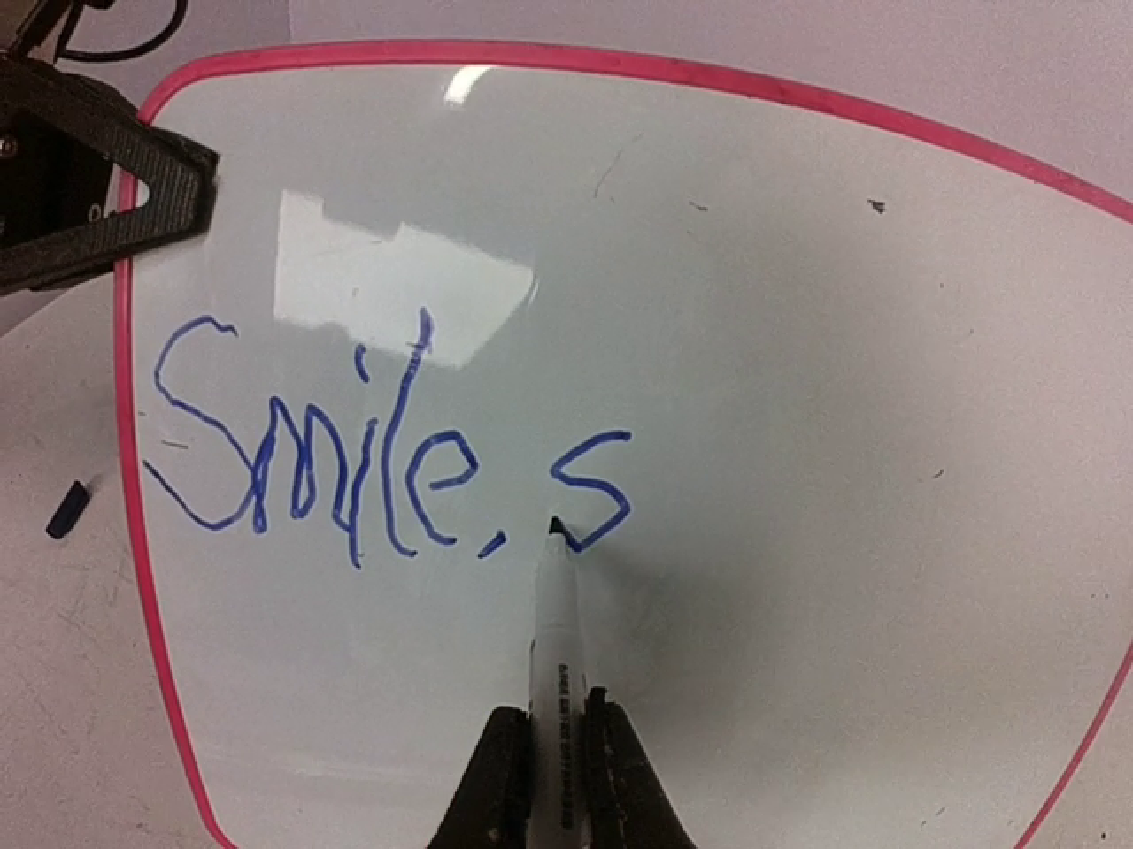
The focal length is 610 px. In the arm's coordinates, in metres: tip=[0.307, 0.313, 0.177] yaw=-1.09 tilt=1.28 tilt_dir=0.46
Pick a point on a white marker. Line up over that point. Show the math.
White marker: at (558, 637)
Going straight down, the gripper lands at: (566, 731)
Error right in the picture ≈ -0.001 m
Error up in the picture ≈ 0.019 m
Picture right, in the arm's axes = (cos(yaw), sin(yaw)) = (cos(-1.09), sin(-1.09)) = (0.462, -0.887)
Picture up, in the arm's axes = (-sin(yaw), cos(yaw)) = (0.887, 0.462)
Move = error right · picture right + error up · picture up = -0.001 · (0.462, -0.887) + 0.019 · (0.887, 0.462) = (0.016, 0.010) m
New position = tip + move = (0.307, 0.313) + (0.016, 0.010) = (0.323, 0.323) m
Length of the move = √(0.016² + 0.010²) = 0.019 m
Lined up before moving (within 0.02 m)? 0.019 < 0.02, so yes
